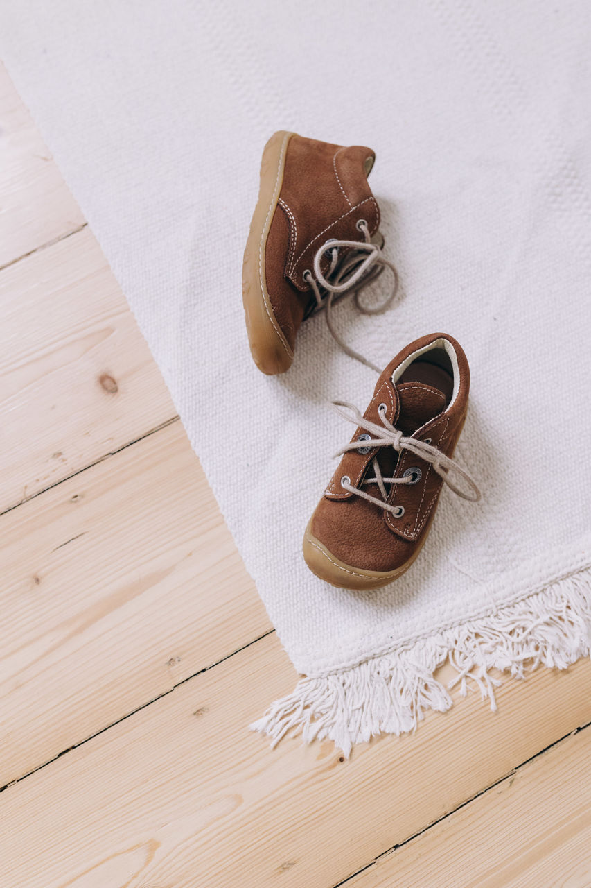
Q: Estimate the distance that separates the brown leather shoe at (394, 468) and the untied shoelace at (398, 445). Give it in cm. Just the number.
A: 2.1
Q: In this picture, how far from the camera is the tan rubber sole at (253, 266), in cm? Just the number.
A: 41.9
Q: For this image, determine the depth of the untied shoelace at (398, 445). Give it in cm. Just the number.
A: 39.3
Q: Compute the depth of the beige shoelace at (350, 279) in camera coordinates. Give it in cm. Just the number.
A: 43.1
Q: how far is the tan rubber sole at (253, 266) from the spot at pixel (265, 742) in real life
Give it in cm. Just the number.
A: 25.3
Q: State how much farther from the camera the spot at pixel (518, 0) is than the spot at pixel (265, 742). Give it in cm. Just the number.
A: 7.5
